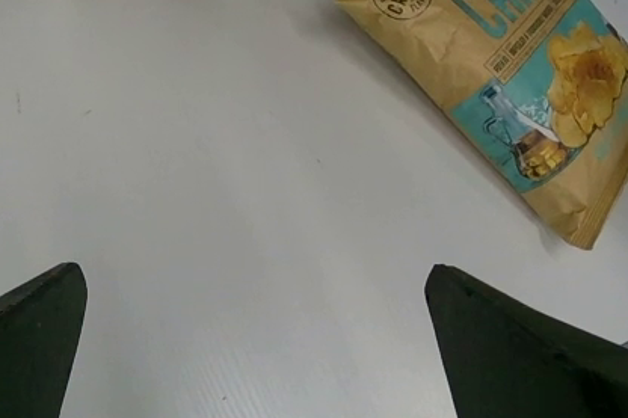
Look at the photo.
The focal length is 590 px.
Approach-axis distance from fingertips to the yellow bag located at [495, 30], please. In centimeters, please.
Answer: 30.2
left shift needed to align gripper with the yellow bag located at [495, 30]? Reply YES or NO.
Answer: NO.
